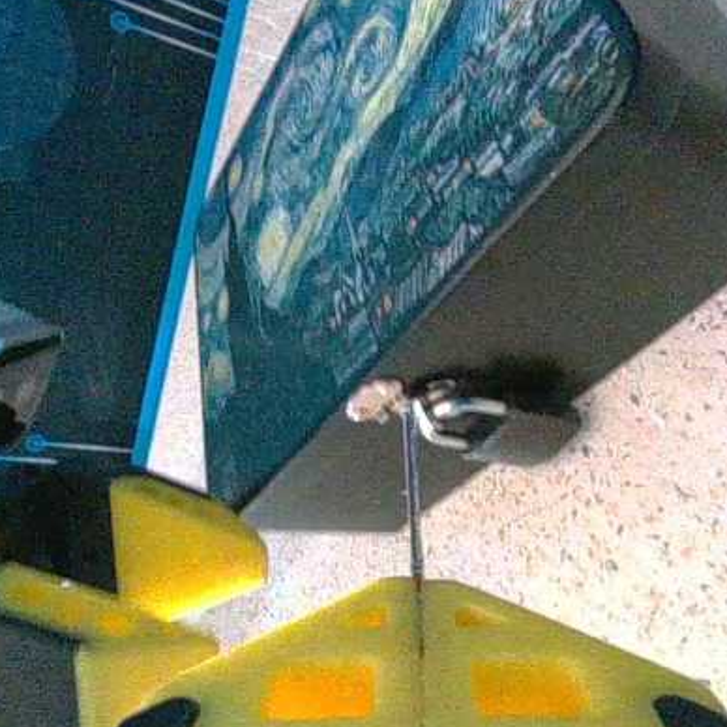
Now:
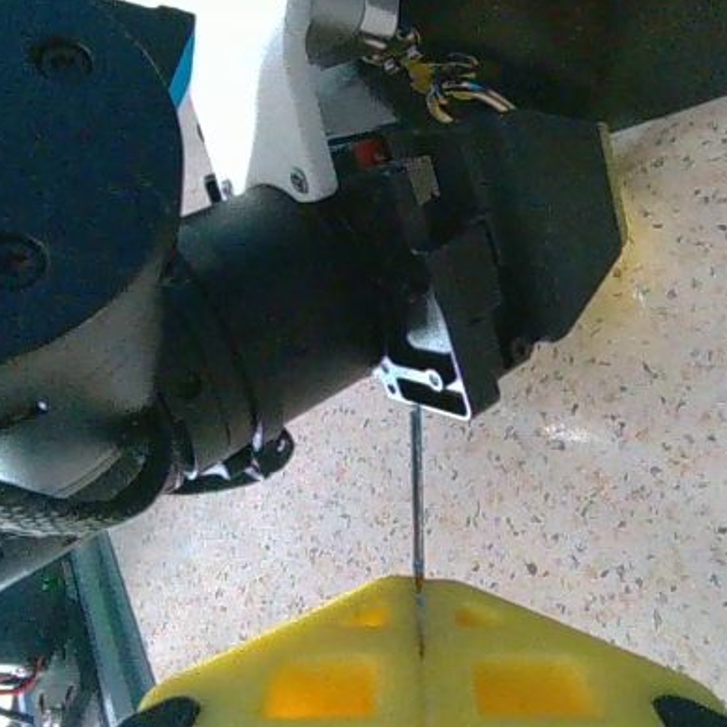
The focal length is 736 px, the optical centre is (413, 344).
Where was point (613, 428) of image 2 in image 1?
[659, 547]
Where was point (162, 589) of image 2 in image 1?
hidden
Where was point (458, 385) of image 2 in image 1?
moved
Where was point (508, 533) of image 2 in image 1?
hidden
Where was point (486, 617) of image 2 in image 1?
on the gripper
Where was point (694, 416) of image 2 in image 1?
out of view
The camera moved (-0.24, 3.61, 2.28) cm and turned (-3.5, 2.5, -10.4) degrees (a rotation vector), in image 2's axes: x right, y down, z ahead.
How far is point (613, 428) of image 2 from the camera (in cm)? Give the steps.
In image 1: (659, 547)
Lens distortion: small
Corrected for the turn = (659, 547) rotated by (3.5, -2.5, 10.4) degrees = (585, 534)
Parallax in y = 534 - 428 = 106 px
Pixels from centre = 534 - 344 = 190 px
Depth = (focal length × move down - pixels from centre × move ahead) / parallax = (736 × 3.61 - 190 × 2.28) / 106 = (2656.96 - 433.2) / 106 = 2223.76 / 106 = 21.0 cm
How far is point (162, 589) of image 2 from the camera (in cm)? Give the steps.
In image 1: hidden, so can't triangulate
Depth ≈ 40.5 cm
